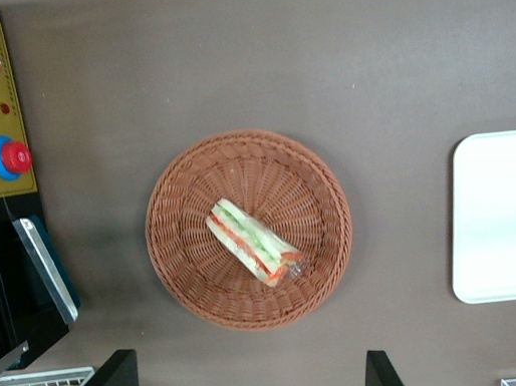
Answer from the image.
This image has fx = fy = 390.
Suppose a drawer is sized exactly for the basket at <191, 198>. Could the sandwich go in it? Yes.
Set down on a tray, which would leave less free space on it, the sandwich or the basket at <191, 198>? The basket.
